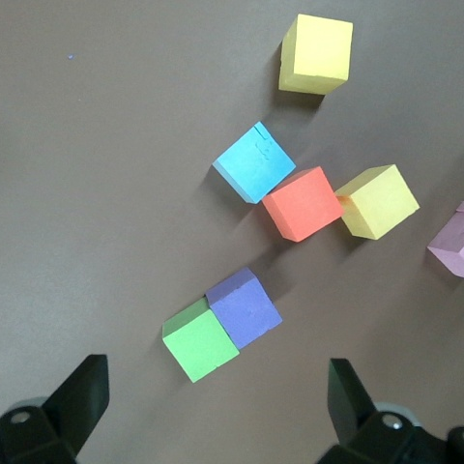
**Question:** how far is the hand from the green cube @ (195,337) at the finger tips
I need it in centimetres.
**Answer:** About 23.8 centimetres straight-line.

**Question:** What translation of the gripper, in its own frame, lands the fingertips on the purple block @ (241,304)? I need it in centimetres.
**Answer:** It's 0.8 centimetres to the right, 3.1 centimetres down and 23.3 centimetres forward.

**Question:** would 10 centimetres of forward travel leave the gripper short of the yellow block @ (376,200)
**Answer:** yes

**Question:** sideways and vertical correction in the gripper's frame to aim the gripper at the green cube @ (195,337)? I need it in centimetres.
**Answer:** In the tool frame, pointing the fingers straight at the green cube @ (195,337) calls for a shift of 4.0 centimetres to the left and 6.5 centimetres down.

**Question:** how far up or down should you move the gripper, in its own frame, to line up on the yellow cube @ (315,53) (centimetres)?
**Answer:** Go 23.0 centimetres up.

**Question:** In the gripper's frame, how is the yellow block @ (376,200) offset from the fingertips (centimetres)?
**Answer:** The fingertips will meet the yellow block @ (376,200) after a gripper-frame move of 15.8 centimetres to the right, 7.9 centimetres up and 25.7 centimetres forward.

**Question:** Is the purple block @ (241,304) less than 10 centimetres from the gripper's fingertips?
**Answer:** no

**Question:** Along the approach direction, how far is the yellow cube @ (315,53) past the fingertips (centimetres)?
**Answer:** Around 24.0 centimetres to go.

